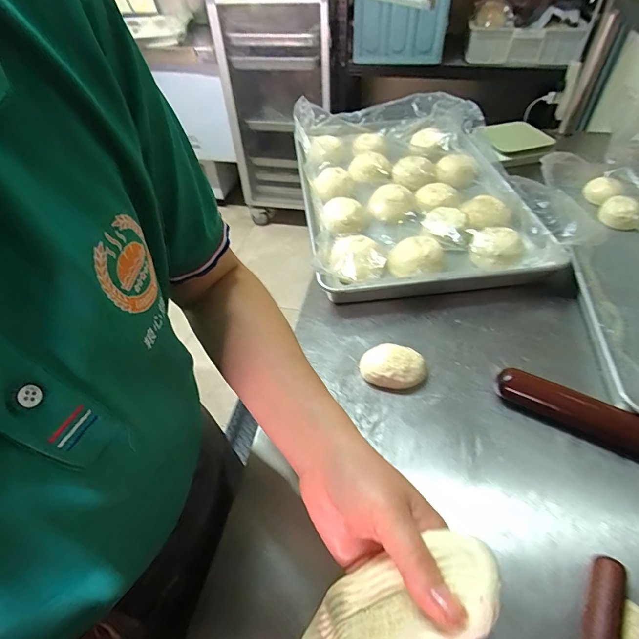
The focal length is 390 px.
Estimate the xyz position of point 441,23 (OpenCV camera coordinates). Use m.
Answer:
(0.505, -1.222, 1.614)

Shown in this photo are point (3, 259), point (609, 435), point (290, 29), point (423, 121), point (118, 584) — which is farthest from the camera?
point (290, 29)

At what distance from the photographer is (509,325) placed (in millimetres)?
586

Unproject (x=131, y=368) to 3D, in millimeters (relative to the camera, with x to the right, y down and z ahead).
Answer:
(-106, 27, 220)

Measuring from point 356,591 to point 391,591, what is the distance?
0.025 metres

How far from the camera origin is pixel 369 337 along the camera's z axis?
57.9cm

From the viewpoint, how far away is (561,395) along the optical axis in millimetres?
460

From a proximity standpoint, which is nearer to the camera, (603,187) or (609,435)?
(609,435)

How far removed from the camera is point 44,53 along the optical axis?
0.579ft

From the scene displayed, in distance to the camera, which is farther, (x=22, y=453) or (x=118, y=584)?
(x=118, y=584)

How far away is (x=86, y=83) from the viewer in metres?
0.190

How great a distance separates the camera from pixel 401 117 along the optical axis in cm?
99.6

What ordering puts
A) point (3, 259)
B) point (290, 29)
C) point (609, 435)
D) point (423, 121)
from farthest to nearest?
point (290, 29) > point (423, 121) > point (609, 435) > point (3, 259)

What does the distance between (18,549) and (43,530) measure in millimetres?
11

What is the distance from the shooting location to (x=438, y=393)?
51.4 centimetres

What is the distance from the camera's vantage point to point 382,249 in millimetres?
663

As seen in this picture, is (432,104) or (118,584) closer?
(118,584)

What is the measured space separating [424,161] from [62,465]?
2.830ft

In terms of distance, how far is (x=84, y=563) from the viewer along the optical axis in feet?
0.711

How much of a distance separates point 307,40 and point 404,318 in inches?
60.51

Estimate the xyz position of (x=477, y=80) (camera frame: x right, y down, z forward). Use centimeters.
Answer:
(67.1, -101.6, 166.1)

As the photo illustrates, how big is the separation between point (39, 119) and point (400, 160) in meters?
0.790

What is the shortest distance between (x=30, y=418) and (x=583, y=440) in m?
0.532
